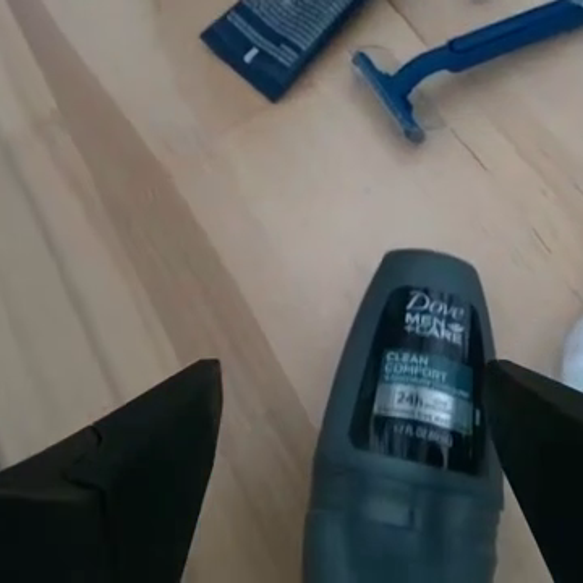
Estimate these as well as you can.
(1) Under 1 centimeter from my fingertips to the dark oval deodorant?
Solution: no
